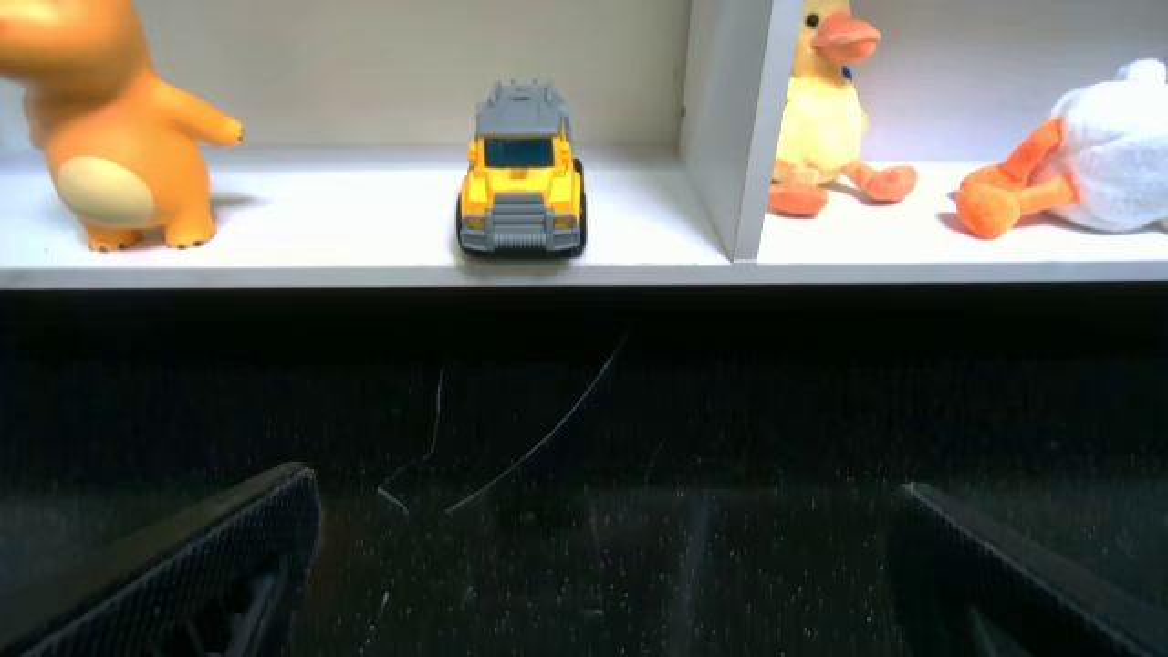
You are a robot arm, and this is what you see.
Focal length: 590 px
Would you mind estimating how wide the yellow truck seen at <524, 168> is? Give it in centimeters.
5.4 centimeters
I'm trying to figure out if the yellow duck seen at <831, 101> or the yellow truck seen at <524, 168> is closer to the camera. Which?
the yellow truck
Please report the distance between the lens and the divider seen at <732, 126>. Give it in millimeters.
290 millimeters
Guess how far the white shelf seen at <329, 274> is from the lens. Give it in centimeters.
29.6 centimeters
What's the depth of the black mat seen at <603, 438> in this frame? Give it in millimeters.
324 millimeters
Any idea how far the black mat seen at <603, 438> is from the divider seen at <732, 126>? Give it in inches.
6.9 inches
